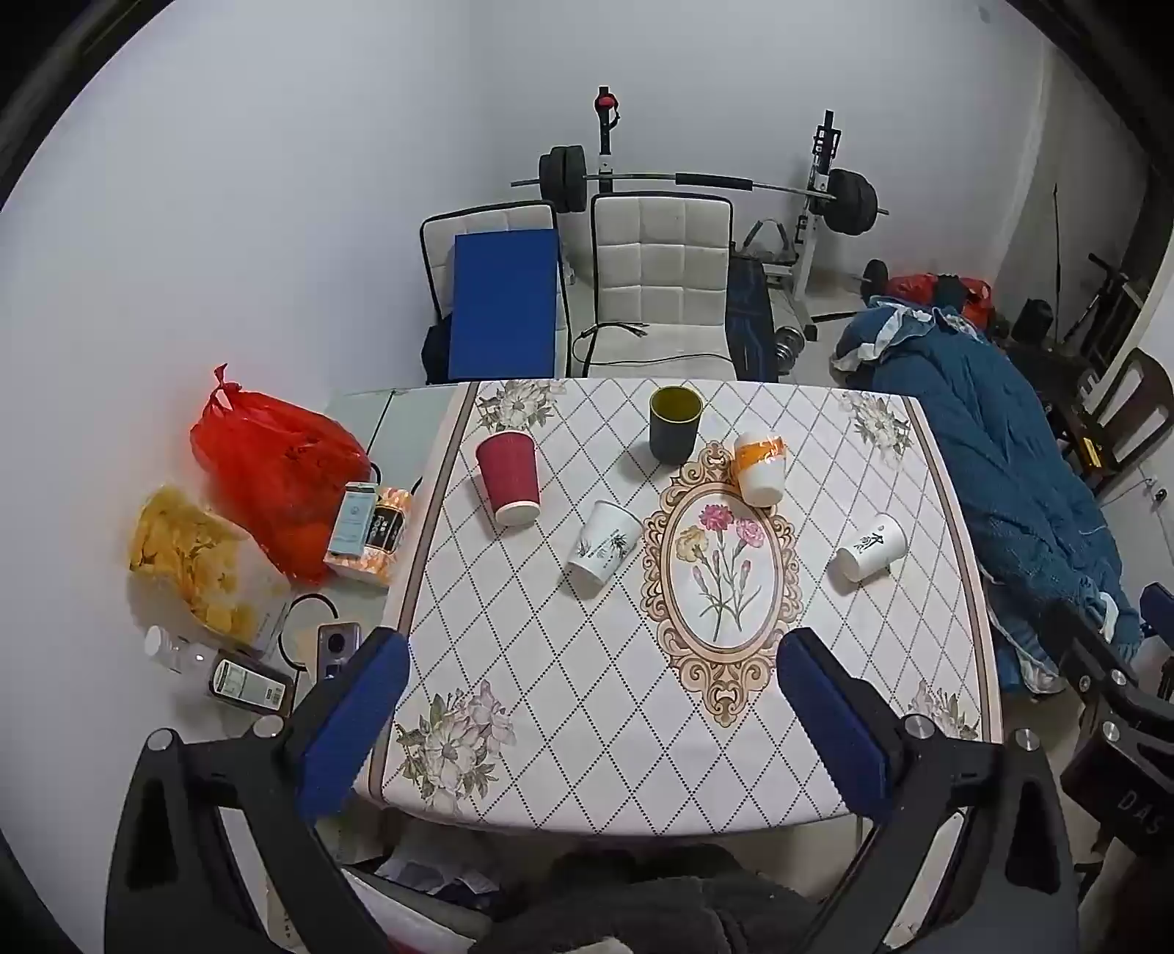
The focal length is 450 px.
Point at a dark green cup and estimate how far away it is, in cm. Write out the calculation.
Position in the image: (674, 409)
Edges: (674, 465), (677, 386)
Size in the image = √((677 − 674)² + (465 − 386)²) = 79 px
Real size ≈ 11.7 cm
Depth = focal length × real size ÷ size in the image = 450 × 11.7 ÷ 79 = 66.6 cm
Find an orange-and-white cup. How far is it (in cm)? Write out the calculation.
Position in the image: (760, 455)
Edges: (757, 507), (761, 431)
Size in the image = √((761 − 757)² + (507 − 431)²) = 76 px
Real size ≈ 10.7 cm
Depth = focal length × real size ÷ size in the image = 450 × 10.7 ÷ 76 = 63.4 cm
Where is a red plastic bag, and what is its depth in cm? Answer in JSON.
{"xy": [279, 465], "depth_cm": 52.5}
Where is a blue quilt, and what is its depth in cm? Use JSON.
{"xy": [939, 346], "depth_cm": 131.3}
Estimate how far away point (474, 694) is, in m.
0.506
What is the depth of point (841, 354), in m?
1.734
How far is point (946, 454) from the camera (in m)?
1.136
